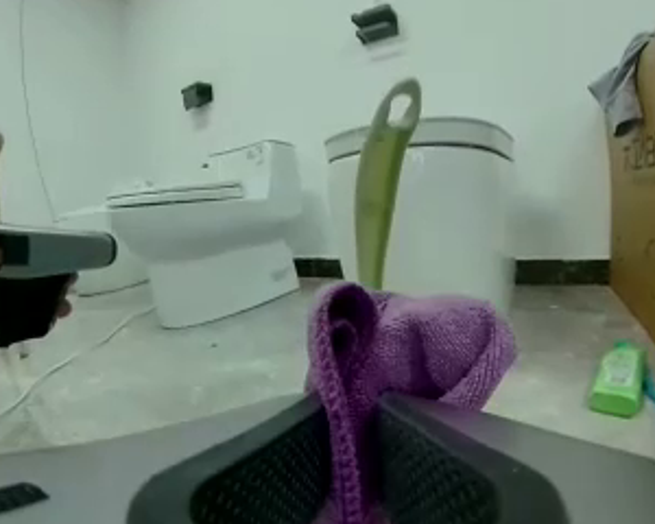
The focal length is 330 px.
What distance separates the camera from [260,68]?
1.513m

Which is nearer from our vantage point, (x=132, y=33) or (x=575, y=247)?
(x=575, y=247)

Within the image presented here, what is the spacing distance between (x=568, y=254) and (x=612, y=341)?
49.4 centimetres

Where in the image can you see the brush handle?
[385, 188]

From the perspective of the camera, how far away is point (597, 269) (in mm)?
936

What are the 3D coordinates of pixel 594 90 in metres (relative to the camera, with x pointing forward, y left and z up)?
(0.671, -0.726, 0.466)

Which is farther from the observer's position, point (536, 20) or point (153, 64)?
point (153, 64)

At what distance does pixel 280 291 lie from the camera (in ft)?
4.335

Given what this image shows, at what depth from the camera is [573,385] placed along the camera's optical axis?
19.26 inches

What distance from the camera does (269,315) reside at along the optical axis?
3.649ft

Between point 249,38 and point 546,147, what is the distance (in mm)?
1508

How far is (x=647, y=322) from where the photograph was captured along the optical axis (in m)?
0.579

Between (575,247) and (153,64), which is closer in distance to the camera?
(575,247)

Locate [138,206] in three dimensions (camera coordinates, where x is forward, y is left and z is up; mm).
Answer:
(868, 533, 150)

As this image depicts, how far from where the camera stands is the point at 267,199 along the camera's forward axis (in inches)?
46.73

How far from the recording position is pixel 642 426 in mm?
340

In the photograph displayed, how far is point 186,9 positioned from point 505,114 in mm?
2020

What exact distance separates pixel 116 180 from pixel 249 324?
2.024 meters
